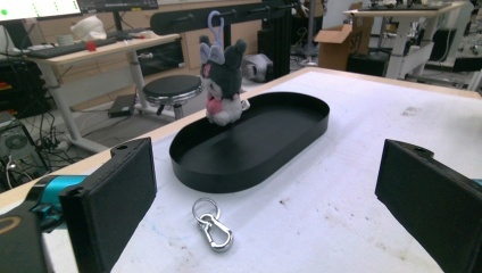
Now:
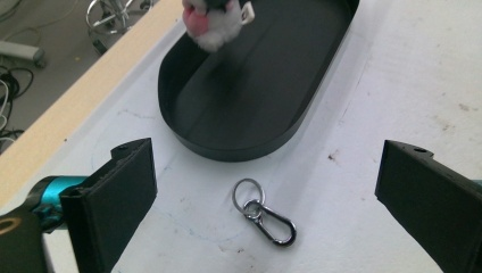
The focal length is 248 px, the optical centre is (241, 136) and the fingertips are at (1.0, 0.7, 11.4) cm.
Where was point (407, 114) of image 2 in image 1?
[354, 185]
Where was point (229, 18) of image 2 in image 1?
[234, 105]
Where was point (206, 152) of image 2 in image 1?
[189, 178]
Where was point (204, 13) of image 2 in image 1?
[219, 99]
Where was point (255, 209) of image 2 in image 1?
[207, 221]
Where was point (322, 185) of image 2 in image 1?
[267, 218]
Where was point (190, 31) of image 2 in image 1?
[209, 112]
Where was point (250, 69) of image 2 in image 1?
[242, 144]
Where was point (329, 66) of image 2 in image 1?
[301, 151]
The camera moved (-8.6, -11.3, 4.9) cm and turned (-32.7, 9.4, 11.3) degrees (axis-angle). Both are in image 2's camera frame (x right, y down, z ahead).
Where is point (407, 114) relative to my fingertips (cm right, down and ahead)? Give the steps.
Match in image 1: (354, 185)
Lens distortion: small
With the camera's turn undone = (354, 185) rotated by (32.7, -9.4, -11.3) degrees = (307, 20)
Shift in x = 307 − 407 = -100 px
Pixels from centre = 307 − 241 = 66 px
Depth = (focal length × move right − pixels from centre × move ahead) ÷ shift = (248 × (-8.6) − 66 × 4.9) ÷ (-100) = (-2132.8 − 323.4) ÷ (-100) = -2456.2 ÷ (-100) = 24.6 cm
Right of the camera ≈ 16.7 cm
Down from the camera ≈ -2.2 cm
Offset = (right, down, depth) − fingertips = (16.7, -2.2, 24.6) − (1.0, 0.7, 11.4) = (15.7, -2.9, 13.2) cm
Is that point where the fingertips would close? no
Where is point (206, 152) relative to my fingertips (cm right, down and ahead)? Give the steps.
Match in image 1: (189, 178)
Lens distortion: small
With the camera's turn undone = (189, 178) rotated by (32.7, -9.4, -11.3) degrees = (134, 45)
Shift in y = 45 − 152 = -107 px
Pixels from centre = 45 − 136 = -91 px
Depth = (focal length × move down − pixels from centre × move ahead) ÷ shift = (248 × (-11.3) − (-91) × 4.9) ÷ (-107) = (-2802.4 − (-445.9)) ÷ (-107) = -2356.5 ÷ (-107) = 22.0 cm
Right of the camera = (x − centre x) × depth ÷ focal length = (206 − 241) × 22.0 ÷ 248 = -3.1 cm
Down from the camera = (y − centre y) × depth ÷ focal length = (152 − 136) × 22.0 ÷ 248 = 1.4 cm
Offset = (right, down, depth) − fingertips = (-3.1, 1.4, 22.0) − (1.0, 0.7, 11.4) = (-4.1, 0.7, 10.6) cm
Is that point where the fingertips would close? no
